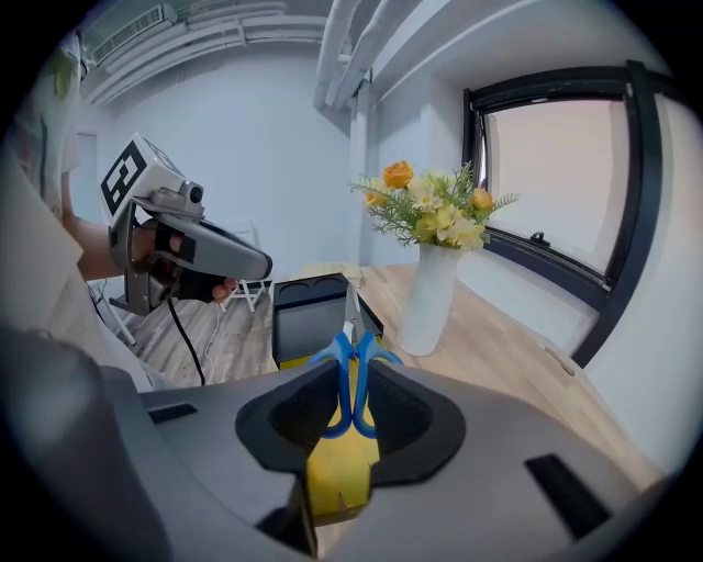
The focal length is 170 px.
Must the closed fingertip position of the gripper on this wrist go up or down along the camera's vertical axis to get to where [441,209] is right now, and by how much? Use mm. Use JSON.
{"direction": "up", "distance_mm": 142}

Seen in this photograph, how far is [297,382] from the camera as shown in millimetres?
69

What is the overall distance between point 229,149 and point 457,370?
7.433 ft

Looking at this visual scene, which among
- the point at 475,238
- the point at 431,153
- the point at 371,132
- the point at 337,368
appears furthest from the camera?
the point at 371,132

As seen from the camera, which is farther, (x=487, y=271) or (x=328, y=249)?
(x=328, y=249)

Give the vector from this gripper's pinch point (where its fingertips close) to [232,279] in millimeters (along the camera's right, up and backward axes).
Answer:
(-119, 54, -43)

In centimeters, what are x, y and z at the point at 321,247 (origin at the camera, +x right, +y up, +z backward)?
(-37.9, 38.4, -189.4)

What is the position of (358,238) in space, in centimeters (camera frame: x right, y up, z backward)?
(4.5, 38.5, -150.0)

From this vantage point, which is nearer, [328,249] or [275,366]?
[275,366]

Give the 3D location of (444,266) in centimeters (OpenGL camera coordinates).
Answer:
(14.0, 2.2, -23.8)

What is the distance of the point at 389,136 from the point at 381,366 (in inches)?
61.58

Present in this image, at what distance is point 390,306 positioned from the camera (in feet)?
1.60

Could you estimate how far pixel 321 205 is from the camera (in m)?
1.69

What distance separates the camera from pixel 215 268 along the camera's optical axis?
11.3 cm

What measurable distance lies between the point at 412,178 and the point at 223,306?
6.528 ft

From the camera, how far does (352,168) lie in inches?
51.28

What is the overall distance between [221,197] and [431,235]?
202.8 centimetres

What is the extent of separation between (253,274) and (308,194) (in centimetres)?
176.9

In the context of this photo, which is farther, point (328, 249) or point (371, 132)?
point (328, 249)

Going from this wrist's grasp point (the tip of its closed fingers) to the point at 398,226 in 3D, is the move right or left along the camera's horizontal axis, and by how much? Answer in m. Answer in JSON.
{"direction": "right", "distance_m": 0.074}

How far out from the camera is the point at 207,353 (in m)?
1.02

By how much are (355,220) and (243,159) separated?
4.308 ft

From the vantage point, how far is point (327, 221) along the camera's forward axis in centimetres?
178.1

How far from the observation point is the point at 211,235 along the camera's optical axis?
104mm

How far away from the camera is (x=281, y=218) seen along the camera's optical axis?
1638 millimetres

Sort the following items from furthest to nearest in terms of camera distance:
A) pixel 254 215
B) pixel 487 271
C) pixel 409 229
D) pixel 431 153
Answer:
pixel 254 215 > pixel 487 271 > pixel 431 153 > pixel 409 229

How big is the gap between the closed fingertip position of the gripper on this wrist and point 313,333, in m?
0.23
